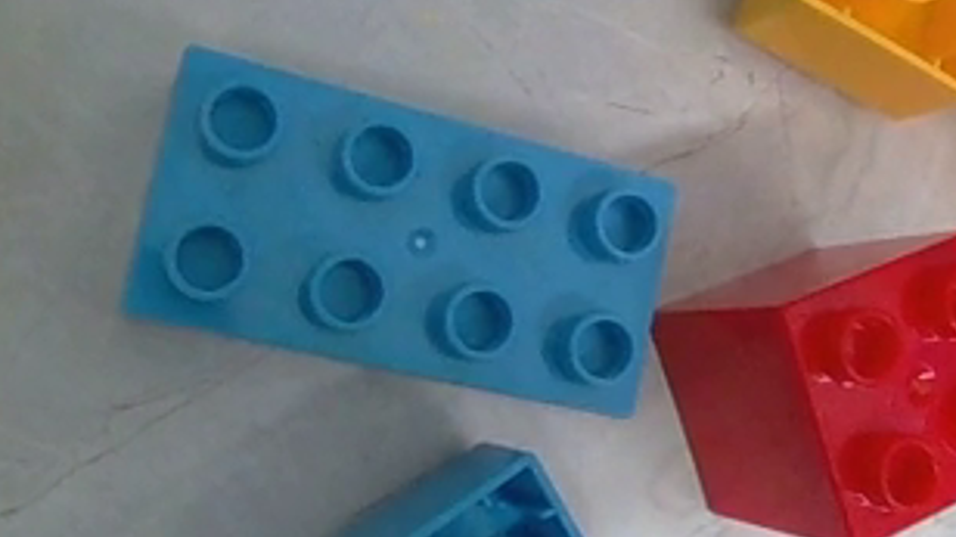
The side of the image the flat blue brick at (401, 231) must move toward to reach the red square brick at (845, 386) is the right.
The red square brick at (845, 386) is the target; the vertical direction the flat blue brick at (401, 231) needs to travel in the image is down.
